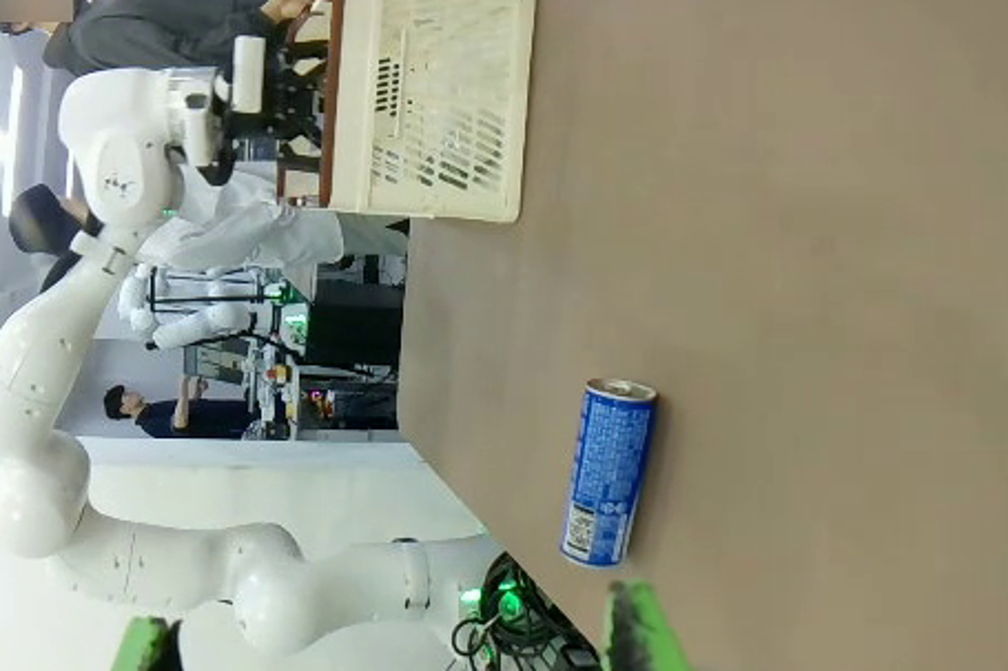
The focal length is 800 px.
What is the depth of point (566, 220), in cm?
69.6
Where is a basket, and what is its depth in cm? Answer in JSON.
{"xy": [426, 140], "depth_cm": 74.5}
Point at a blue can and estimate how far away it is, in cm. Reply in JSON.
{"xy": [616, 413], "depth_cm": 54.1}
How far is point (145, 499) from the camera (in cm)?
194.5
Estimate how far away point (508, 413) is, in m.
0.817
